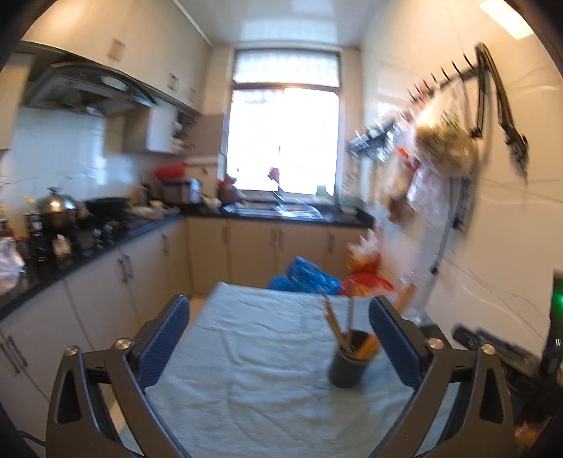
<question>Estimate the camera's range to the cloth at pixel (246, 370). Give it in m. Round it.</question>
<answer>about 0.4 m</answer>
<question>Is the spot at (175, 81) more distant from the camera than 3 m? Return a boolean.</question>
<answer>false</answer>
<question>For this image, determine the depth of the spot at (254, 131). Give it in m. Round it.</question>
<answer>about 2.0 m</answer>
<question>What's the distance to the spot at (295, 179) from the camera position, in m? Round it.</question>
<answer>about 2.1 m</answer>
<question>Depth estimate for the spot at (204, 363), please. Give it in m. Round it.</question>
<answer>about 0.4 m</answer>
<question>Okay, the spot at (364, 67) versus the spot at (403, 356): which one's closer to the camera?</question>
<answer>the spot at (403, 356)</answer>
